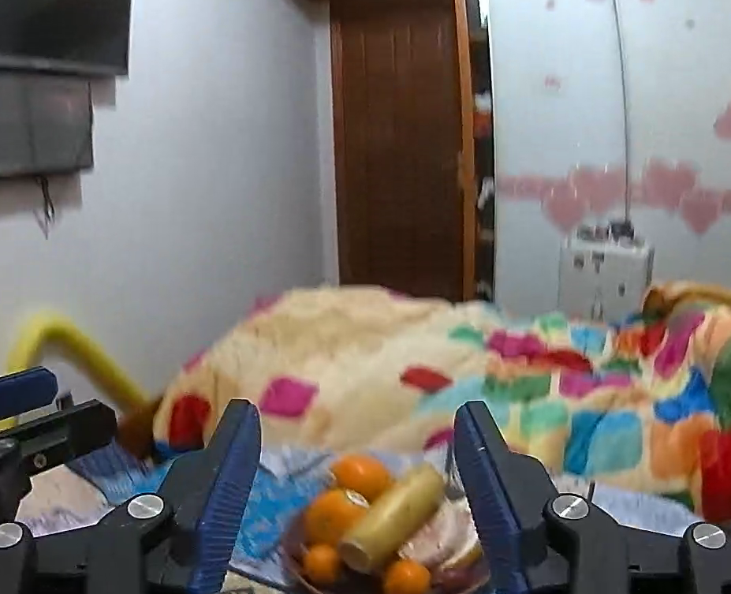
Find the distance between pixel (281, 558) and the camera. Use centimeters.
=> About 38.7 centimeters from the camera.
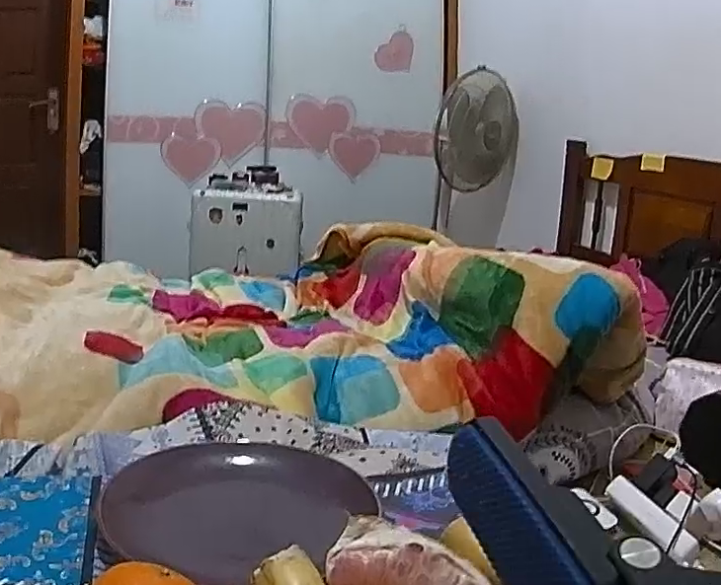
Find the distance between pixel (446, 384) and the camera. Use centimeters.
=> About 79.9 centimeters from the camera.
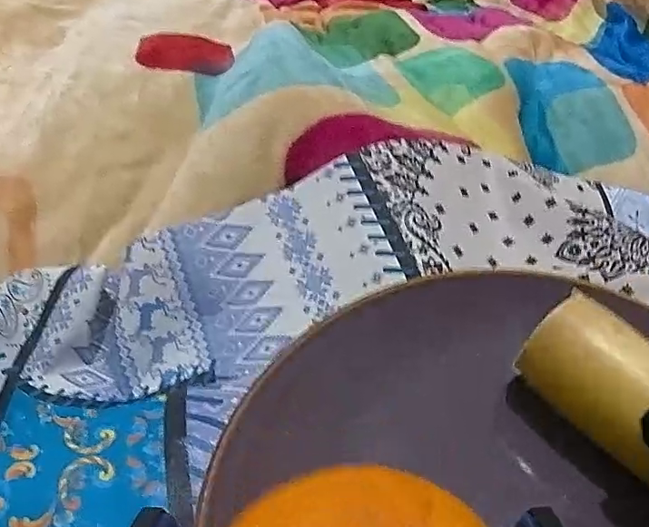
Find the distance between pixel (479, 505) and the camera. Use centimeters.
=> About 14.2 centimeters from the camera.
